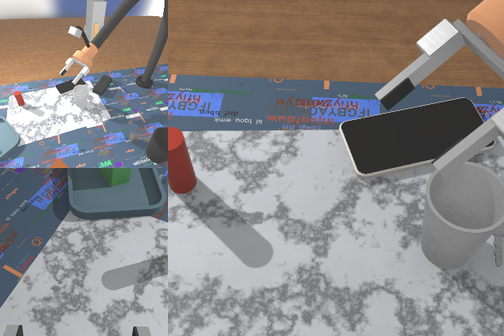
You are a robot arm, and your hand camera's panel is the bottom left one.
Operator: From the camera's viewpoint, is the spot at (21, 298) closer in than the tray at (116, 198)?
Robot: Yes
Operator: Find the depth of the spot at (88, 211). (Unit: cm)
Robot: 38.0cm
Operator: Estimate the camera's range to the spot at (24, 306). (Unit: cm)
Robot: 31.3cm
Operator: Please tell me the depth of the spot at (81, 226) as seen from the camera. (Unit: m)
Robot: 0.384m
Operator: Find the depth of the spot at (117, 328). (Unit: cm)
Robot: 29.7cm
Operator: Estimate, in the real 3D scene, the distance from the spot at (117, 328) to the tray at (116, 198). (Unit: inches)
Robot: 8.5in
